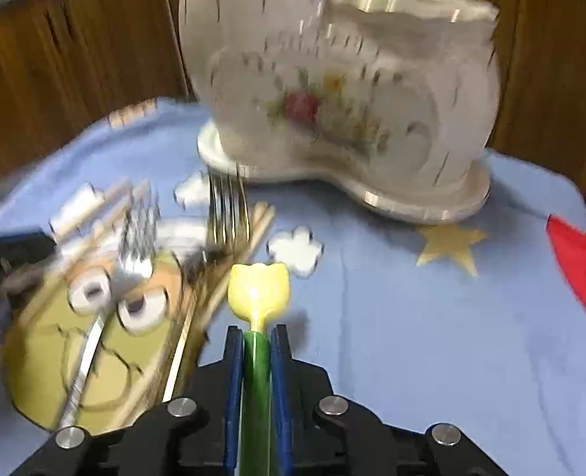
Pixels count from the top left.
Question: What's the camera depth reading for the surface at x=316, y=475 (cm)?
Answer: 6.4

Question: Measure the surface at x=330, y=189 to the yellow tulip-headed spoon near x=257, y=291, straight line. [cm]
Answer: 9.6

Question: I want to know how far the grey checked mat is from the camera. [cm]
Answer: not in frame

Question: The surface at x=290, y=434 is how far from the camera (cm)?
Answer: 7.1

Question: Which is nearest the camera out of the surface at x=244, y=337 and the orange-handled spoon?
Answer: orange-handled spoon not visible

